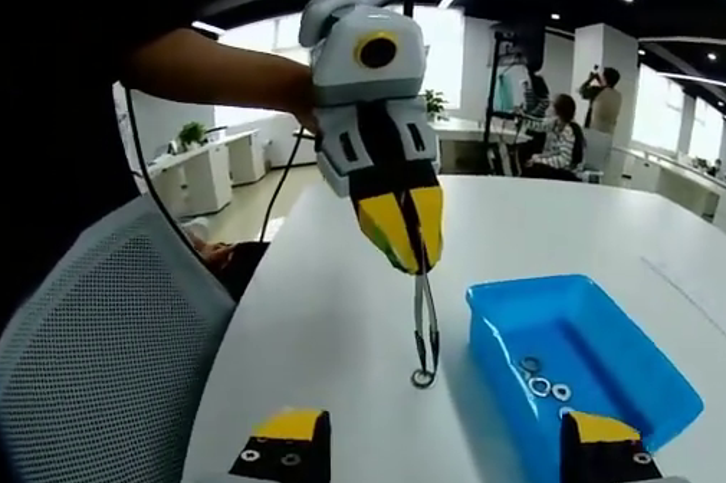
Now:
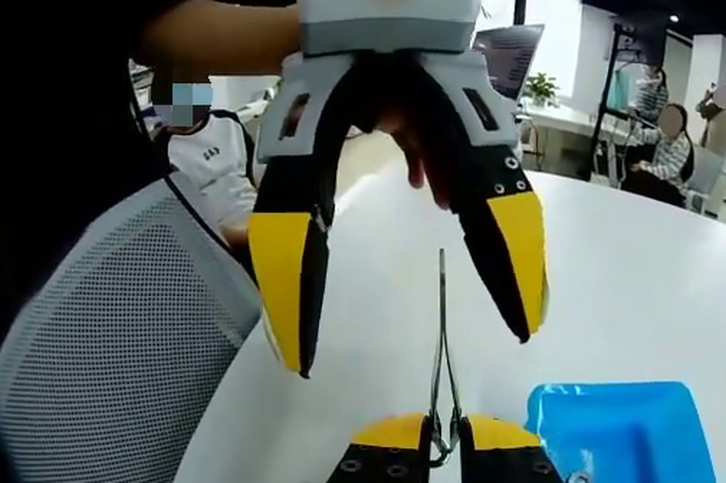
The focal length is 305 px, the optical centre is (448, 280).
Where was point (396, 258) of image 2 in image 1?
[336, 251]
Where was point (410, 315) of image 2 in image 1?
[361, 284]
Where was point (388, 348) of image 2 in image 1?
[351, 308]
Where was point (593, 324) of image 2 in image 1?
[505, 266]
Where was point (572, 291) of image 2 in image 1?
[484, 248]
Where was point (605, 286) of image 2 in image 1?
[510, 242]
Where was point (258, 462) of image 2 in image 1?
[267, 415]
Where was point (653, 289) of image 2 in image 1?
[551, 238]
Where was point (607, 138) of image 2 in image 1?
[497, 140]
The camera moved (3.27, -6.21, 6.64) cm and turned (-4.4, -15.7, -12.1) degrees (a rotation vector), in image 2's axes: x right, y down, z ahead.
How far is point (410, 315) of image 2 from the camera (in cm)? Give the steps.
Match in image 1: (361, 284)
Lens distortion: small
Corrected for the turn = (361, 284) rotated by (4.4, 15.7, 12.1) degrees = (450, 252)
Parallax in y = 252 - 315 = -63 px
Pixels from centre = 252 - 280 = -28 px
Depth = (focal length · move down - pixels from centre · move ahead) / parallax = (305 · (-6.21) - (-28) · 6.64) / (-63) = (-1894.05 - (-185.92)) / (-63) = -1708.13 / (-63) = 27.1 cm
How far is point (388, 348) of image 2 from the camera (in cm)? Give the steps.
Match in image 1: (351, 308)
Lens distortion: small
Corrected for the turn = (351, 308) rotated by (4.4, 15.7, 12.1) degrees = (436, 272)
Parallax in y = 272 - 348 = -76 px
Pixels from centre = 272 - 280 = -8 px
Depth = (focal length · move down - pixels from centre · move ahead) / parallax = (305 · (-6.21) - (-8) · 6.64) / (-76) = (-1894.05 - (-53.12)) / (-76) = -1840.93 / (-76) = 24.2 cm
